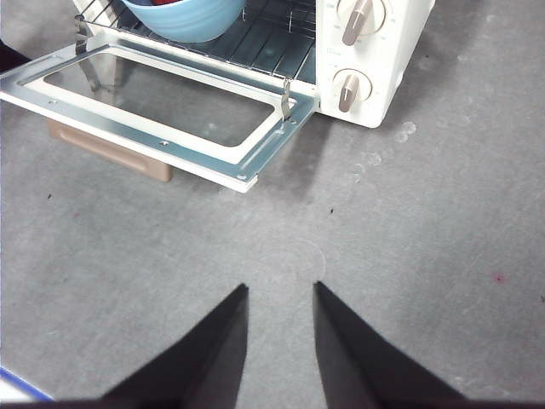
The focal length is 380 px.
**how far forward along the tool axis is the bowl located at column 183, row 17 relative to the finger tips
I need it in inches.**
10.4 inches

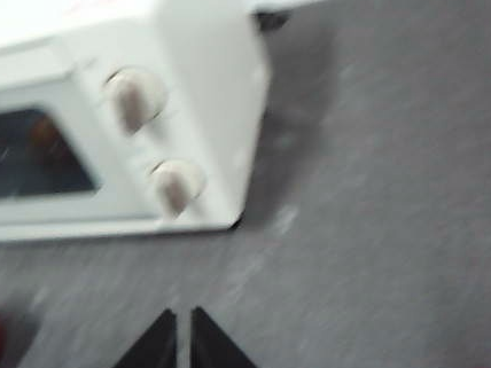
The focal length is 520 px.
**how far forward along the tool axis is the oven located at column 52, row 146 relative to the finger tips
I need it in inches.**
10.3 inches

